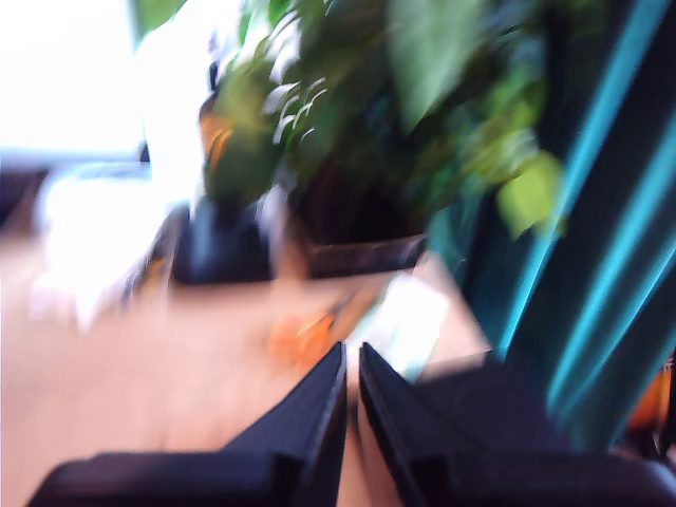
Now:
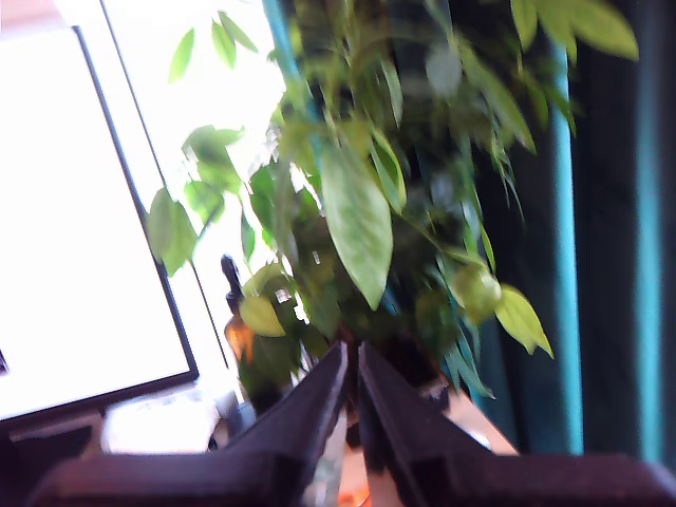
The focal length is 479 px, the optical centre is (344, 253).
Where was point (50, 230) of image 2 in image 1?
out of view
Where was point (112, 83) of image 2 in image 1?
out of view
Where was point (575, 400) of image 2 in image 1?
[524, 295]
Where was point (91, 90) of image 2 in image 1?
out of view
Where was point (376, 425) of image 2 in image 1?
on the gripper
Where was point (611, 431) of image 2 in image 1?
[543, 329]
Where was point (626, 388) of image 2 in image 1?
[575, 295]
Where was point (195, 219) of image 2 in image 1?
out of view
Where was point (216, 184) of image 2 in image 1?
out of view
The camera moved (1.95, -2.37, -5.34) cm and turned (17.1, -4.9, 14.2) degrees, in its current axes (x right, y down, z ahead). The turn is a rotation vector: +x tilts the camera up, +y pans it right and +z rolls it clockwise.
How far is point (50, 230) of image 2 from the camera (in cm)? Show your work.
Same point in image 1: out of view, so can't triangulate
Depth ≈ 41.4 cm
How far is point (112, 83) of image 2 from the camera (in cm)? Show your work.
Same point in image 1: out of view, so can't triangulate
Depth ≈ 42.3 cm
